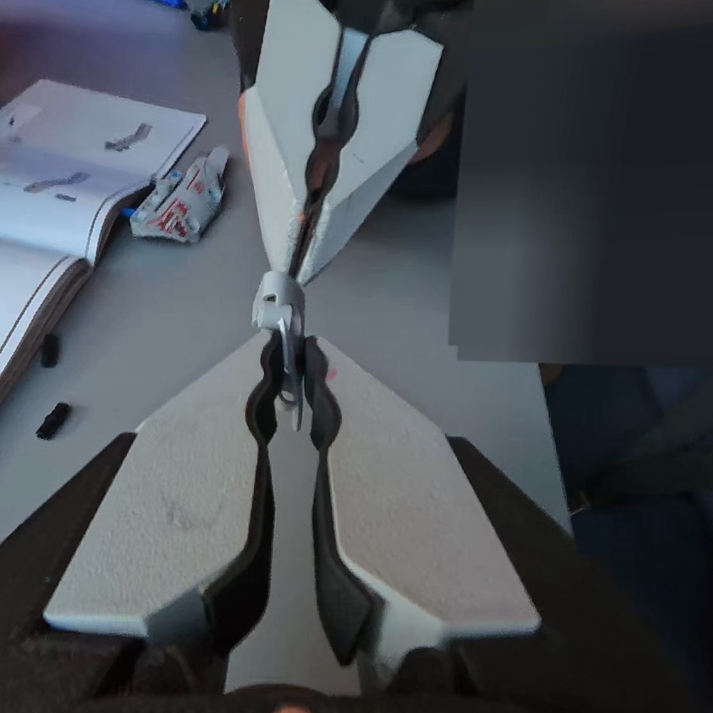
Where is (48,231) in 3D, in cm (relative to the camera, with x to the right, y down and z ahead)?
(-15.6, -6.2, 24.2)

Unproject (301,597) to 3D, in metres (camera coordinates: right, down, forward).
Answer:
(-0.020, 0.082, 0.166)

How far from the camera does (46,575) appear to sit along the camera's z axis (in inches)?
2.48

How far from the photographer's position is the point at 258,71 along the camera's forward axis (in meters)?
0.164

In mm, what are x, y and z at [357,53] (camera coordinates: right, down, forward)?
(-2, -115, 203)

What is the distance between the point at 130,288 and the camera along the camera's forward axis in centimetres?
24.4

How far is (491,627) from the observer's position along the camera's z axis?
0.211ft

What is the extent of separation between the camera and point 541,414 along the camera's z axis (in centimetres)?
25.2

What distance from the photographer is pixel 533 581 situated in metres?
0.071

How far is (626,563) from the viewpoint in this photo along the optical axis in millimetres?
221

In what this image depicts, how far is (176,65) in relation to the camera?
1.412ft

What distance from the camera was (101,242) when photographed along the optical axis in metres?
0.249
